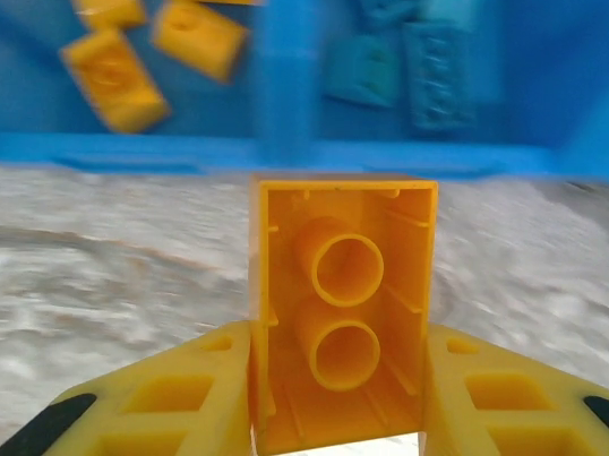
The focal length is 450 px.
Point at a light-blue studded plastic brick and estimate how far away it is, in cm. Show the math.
Location: (362, 65)
Endpoints: (326, 68), (397, 72)
Size in pixels = sqrt((397 - 326)^2 + (72 - 68)^2) = 71 px
Physical size ≈ 4.4 cm
Distance = focal length * physical size / size in pixels = 450 * 4.4 / 71 = 27.9 cm
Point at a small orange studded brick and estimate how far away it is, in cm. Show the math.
Location: (105, 68)
Endpoints: (86, 36), (144, 128)
Size in pixels = sqrt((144 - 86)^2 + (128 - 36)^2) = 109 px
Physical size ≈ 6.0 cm
Distance = focal length * physical size / size in pixels = 450 * 6.0 / 109 = 24.8 cm
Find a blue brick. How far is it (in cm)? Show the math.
Location: (440, 102)
Endpoints: (431, 23), (444, 131)
Size in pixels = sqrt((444 - 431)^2 + (131 - 23)^2) = 109 px
Physical size ≈ 6.7 cm
Distance = focal length * physical size / size in pixels = 450 * 6.7 / 109 = 27.7 cm
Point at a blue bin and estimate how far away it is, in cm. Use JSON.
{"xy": [568, 53], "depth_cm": 22.2}
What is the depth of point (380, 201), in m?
0.10
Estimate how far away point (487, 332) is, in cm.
27.5
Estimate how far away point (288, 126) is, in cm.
19.8
